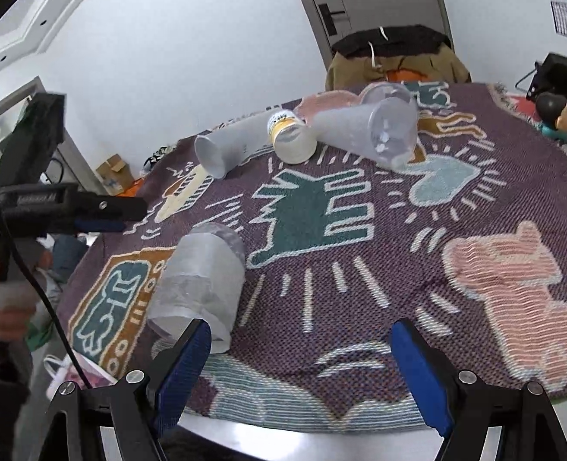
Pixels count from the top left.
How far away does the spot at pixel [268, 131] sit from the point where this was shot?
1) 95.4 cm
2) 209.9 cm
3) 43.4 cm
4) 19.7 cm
3) 43.4 cm
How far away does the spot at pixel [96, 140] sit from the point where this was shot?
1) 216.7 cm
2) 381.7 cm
1) 216.7 cm
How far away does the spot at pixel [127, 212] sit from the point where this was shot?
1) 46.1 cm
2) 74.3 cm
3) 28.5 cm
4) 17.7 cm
4) 17.7 cm
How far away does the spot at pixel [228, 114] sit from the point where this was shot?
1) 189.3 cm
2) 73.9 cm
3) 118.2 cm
1) 189.3 cm
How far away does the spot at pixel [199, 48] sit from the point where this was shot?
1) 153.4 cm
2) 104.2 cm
1) 153.4 cm
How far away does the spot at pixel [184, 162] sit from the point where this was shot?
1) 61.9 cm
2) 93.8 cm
1) 61.9 cm
